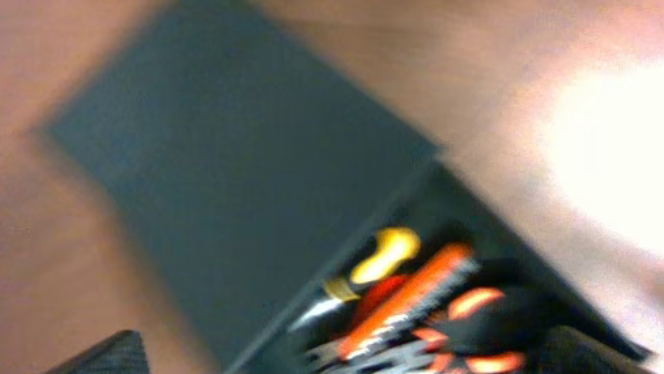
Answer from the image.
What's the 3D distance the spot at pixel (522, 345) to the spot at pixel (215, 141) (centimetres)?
about 28.9 centimeters
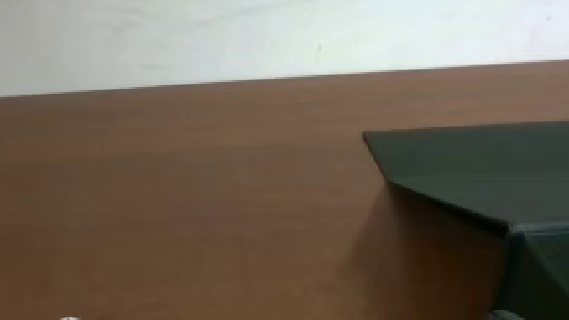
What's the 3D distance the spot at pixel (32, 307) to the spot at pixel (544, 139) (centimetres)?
about 43.8 centimeters
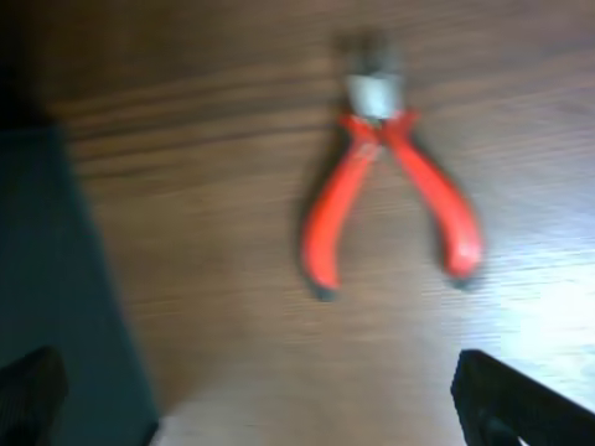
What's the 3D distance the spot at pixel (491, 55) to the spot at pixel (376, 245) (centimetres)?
about 8.7 centimeters
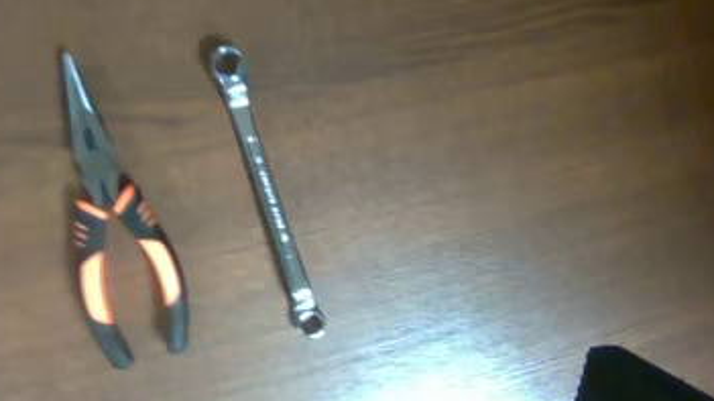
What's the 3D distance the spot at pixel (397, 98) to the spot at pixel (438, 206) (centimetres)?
about 6.7 centimeters
